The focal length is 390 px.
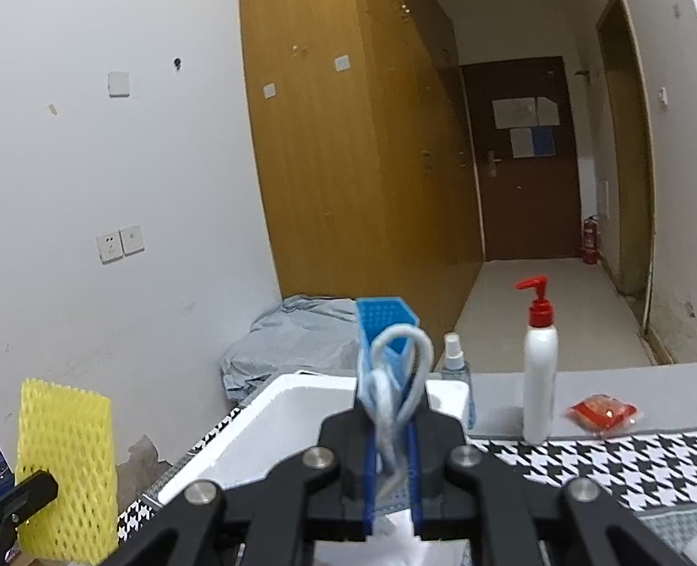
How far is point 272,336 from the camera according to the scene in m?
1.487

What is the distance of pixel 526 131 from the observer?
3263 millimetres

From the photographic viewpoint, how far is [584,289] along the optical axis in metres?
2.626

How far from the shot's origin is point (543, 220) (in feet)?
11.359

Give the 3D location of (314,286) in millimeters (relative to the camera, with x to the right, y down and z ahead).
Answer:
(-152, 14, 1741)

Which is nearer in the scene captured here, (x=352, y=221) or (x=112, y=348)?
(x=112, y=348)

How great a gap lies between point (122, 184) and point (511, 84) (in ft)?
11.576

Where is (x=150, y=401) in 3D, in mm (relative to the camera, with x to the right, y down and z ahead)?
(-680, 395, 1139)

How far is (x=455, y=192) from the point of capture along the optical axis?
8.862ft

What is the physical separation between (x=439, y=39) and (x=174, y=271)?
2615mm

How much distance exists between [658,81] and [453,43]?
7.886 ft

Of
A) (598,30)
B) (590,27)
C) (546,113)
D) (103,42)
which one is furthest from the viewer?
(546,113)

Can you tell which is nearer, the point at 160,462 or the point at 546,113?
the point at 160,462

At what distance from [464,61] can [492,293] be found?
235.7 cm

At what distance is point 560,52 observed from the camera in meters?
2.820

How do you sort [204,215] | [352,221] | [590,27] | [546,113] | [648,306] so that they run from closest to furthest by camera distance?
1. [204,215]
2. [352,221]
3. [648,306]
4. [590,27]
5. [546,113]

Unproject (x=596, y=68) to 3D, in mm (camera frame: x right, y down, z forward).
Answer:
(1895, -1711, 2204)

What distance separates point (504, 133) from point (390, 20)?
7.374ft

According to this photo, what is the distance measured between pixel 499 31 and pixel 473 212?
194.2 centimetres

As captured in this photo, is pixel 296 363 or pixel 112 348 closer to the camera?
pixel 112 348

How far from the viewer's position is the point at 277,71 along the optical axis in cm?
147.6

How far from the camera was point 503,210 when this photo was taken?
3616 millimetres

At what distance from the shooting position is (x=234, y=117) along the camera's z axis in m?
1.513
